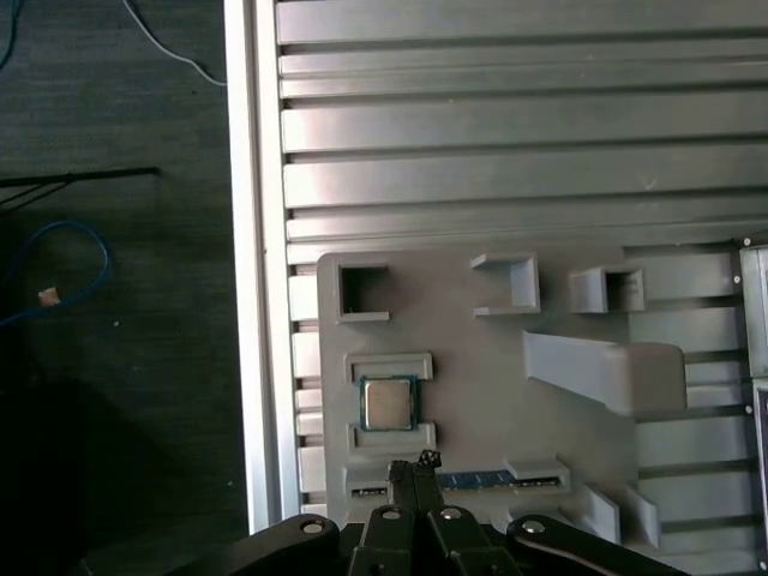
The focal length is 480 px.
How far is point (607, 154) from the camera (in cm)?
34.5
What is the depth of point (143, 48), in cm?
119.9
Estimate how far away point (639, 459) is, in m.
0.339
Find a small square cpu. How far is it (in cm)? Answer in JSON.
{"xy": [388, 399], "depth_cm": 31.4}
